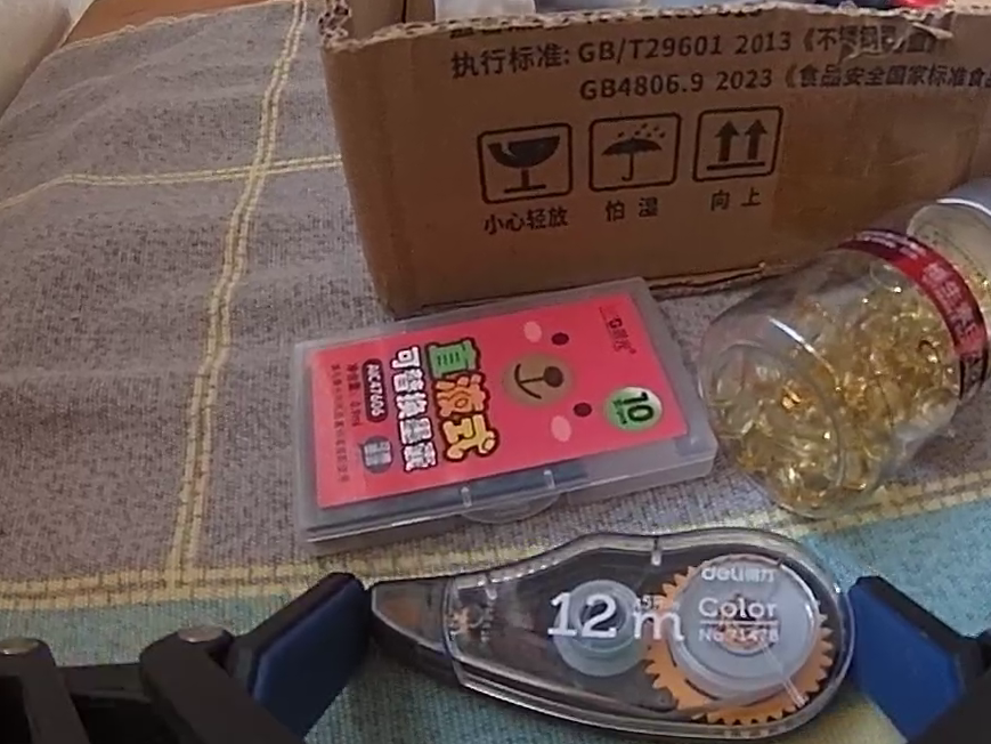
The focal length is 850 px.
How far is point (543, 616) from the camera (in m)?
0.141
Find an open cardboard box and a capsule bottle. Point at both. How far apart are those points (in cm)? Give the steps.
Open cardboard box: pixel (779, 156), depth ≈ 19.1 cm
Capsule bottle: pixel (870, 350), depth ≈ 15.4 cm
Offset across the image ≈ 4.8 cm
Depth offset = 19.1 − 15.4 = 3.7 cm
Total distance = √(offset across the image² + depth offset²) = √(4.8² + 3.7²) = 6.1 cm
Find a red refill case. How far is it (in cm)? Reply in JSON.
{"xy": [500, 419], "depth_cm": 17.8}
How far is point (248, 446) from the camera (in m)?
0.184
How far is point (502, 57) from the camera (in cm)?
15.9
